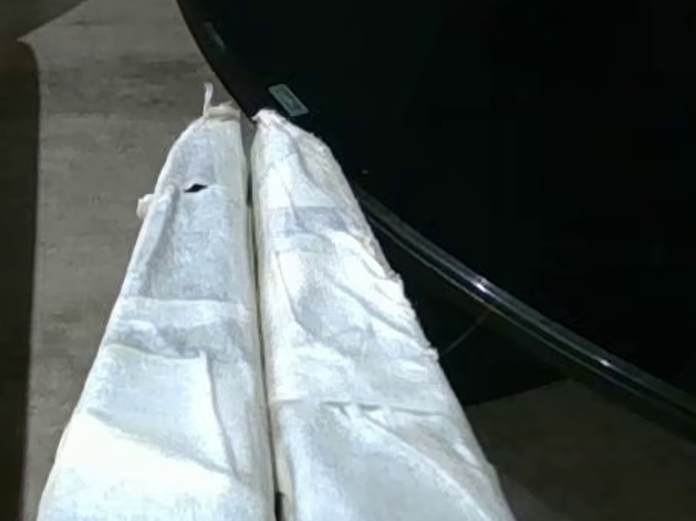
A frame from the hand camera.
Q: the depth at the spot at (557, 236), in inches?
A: I'd say 18.2 in.
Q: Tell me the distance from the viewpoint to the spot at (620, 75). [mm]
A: It's 556 mm away.
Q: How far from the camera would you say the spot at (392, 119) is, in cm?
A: 50.2 cm or so.
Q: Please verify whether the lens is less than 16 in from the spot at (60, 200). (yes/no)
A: No
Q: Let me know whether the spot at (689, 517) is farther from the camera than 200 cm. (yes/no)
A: No
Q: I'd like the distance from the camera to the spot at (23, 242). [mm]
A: Maybe 977 mm.
